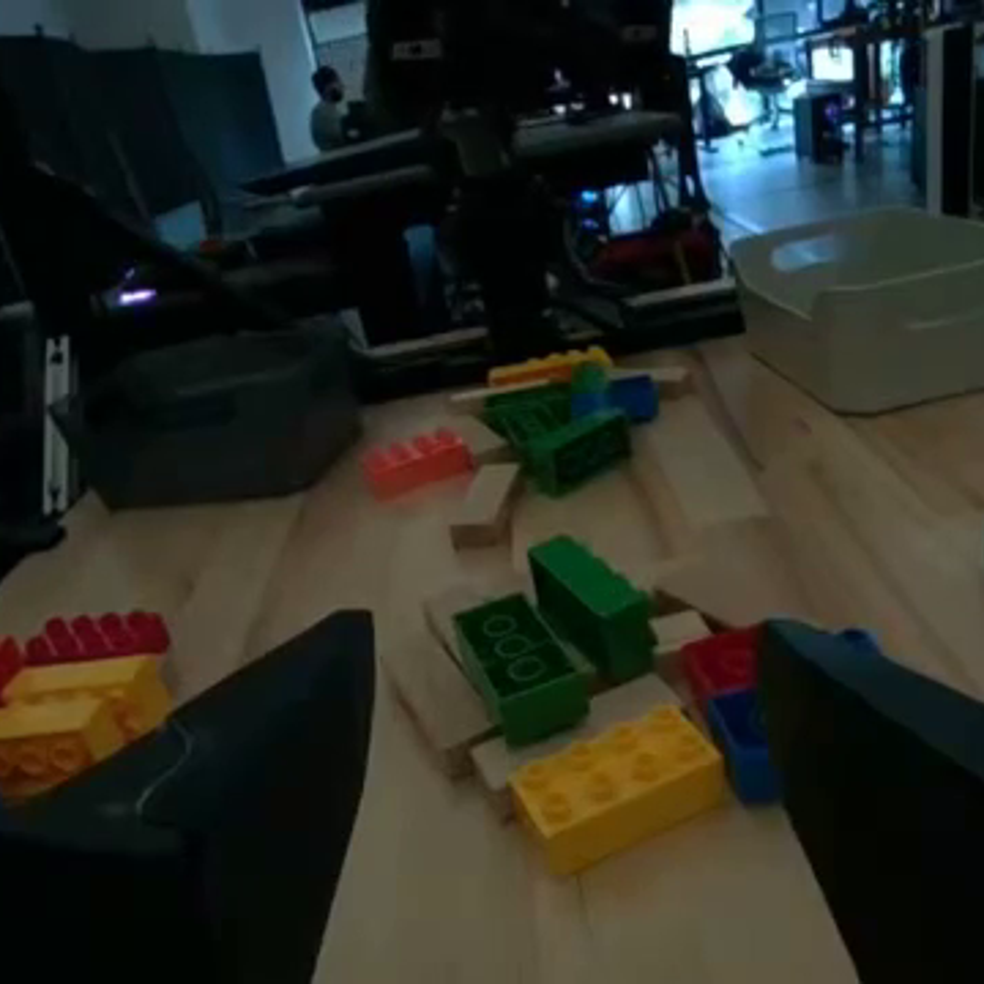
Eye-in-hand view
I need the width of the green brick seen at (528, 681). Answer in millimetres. 35 mm
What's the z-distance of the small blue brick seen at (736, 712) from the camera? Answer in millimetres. 297 mm
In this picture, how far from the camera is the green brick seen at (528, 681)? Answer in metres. 0.309 m
